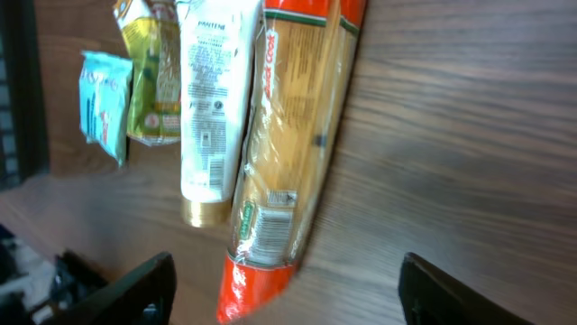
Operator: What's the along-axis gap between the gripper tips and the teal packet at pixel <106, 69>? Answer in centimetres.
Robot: 28.2
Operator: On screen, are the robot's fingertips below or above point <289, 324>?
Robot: Above
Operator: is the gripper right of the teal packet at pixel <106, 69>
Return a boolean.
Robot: True
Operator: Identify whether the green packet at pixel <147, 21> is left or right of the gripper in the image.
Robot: left
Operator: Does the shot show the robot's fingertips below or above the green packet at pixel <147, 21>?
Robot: Below
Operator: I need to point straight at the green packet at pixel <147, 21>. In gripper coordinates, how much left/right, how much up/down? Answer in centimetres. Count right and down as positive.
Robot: (-12.0, -7.7)
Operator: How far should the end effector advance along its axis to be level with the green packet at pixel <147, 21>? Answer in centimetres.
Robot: 20.4
